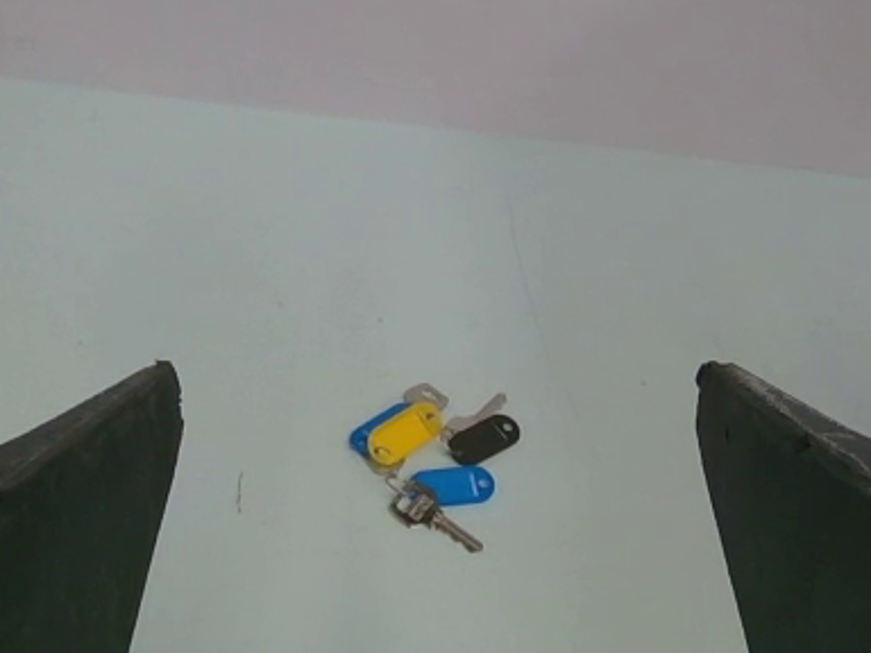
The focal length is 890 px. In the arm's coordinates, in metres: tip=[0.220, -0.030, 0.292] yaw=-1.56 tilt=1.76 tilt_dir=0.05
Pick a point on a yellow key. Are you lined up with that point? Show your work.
Yellow key: at (416, 425)
Where the gripper would land if it went straight down: below the picture
Offset right in the picture ≈ 0.030 m
Offset up in the picture ≈ 0.235 m
Picture right, in the arm's axes = (cos(yaw), sin(yaw)) = (cos(-1.56), sin(-1.56)) = (0.011, -1.000)
Picture up, in the arm's axes = (-sin(yaw), cos(yaw)) = (1.000, 0.011)
Move = offset right × picture right + offset up × picture up = 0.030 × (0.011, -1.000) + 0.235 × (1.000, 0.011) = (0.235, -0.027) m
Target = tip + move = (0.220, -0.030) + (0.235, -0.027) = (0.455, -0.057) m
Length of the move = √(0.235² + (-0.027)²) = 0.237 m
Lined up (within 0.02 m)? 0.237 ≥ 0.02, so no
